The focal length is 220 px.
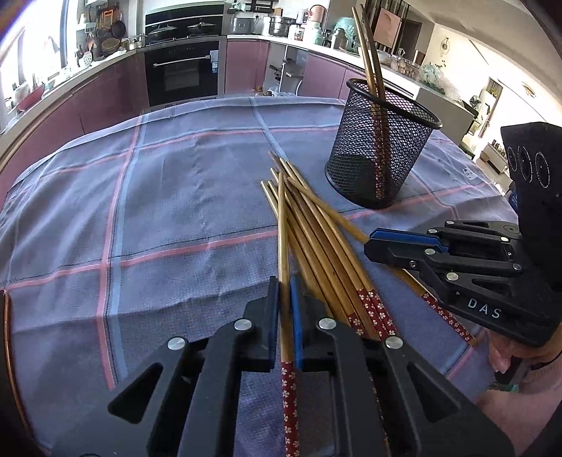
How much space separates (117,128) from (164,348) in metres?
0.311

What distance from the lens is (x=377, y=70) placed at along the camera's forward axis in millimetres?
150

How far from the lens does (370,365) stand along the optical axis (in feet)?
0.207

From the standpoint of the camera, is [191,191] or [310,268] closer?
[310,268]

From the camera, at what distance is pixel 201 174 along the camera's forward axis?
0.183 m

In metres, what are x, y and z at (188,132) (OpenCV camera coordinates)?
(-0.112, -0.113, 0.221)

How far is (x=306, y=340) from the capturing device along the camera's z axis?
74mm

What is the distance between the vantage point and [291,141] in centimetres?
23.9

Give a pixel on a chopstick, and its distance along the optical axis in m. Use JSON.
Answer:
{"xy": [282, 246], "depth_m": 0.143}

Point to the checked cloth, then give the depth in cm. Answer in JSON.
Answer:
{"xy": [168, 196], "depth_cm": 16.1}

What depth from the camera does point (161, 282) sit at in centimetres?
11.7

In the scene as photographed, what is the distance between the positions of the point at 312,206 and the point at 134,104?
2.402 metres

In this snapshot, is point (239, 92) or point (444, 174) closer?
point (444, 174)

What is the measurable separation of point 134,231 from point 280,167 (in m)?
0.142

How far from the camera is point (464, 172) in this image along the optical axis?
0.972 ft

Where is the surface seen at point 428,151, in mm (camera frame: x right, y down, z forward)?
(256, -134, 302)

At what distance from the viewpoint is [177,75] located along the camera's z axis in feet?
5.134

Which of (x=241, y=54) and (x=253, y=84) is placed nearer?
(x=241, y=54)

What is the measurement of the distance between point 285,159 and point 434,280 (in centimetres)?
17.5
